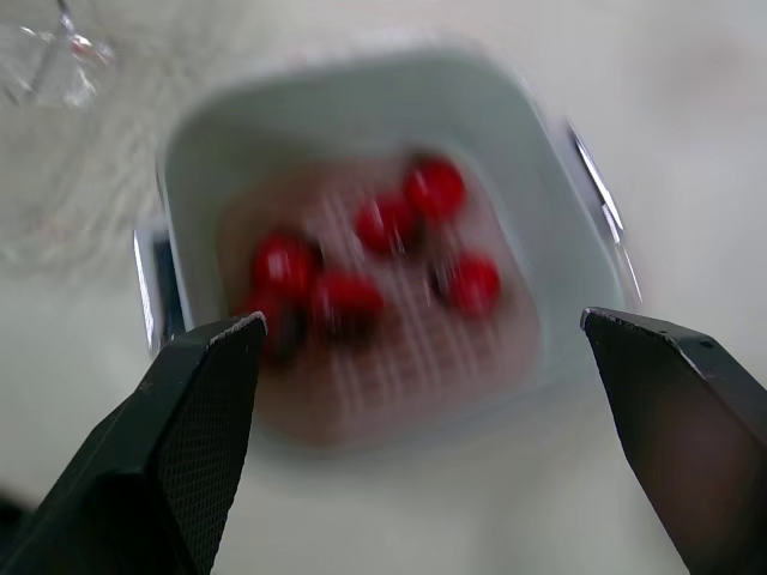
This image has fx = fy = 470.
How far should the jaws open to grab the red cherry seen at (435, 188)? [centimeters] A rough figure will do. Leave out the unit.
3
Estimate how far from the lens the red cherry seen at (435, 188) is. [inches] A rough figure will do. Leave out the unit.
8
